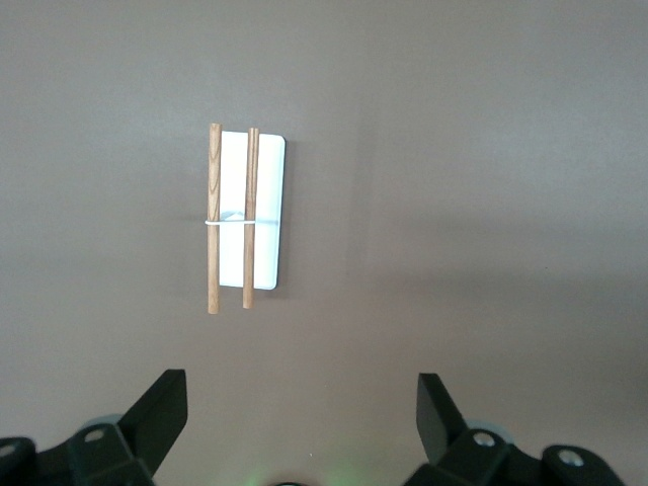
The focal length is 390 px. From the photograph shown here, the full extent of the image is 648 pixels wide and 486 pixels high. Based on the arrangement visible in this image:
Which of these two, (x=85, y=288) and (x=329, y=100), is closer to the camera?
(x=329, y=100)

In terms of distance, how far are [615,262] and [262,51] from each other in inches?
24.77

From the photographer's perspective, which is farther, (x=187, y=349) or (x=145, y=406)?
(x=187, y=349)

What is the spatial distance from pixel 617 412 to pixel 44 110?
104.3 centimetres

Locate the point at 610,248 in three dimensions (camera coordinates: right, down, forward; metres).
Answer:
(0.441, 0.002, 0.606)

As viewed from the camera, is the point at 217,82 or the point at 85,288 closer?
the point at 217,82

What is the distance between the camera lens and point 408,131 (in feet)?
1.92

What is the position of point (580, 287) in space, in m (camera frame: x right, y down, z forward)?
(0.403, 0.063, 0.618)

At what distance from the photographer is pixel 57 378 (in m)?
0.68

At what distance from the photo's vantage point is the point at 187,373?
2.195ft

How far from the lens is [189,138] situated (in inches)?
23.50

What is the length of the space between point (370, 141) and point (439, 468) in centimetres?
54.4

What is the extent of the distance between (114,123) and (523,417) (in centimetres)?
81.9

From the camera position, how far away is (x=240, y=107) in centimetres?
58.7

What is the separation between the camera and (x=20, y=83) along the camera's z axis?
1.933 ft

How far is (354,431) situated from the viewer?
67.8 cm

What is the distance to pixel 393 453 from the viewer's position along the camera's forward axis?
0.68 m

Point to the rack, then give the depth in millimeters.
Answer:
(247,218), 514 millimeters
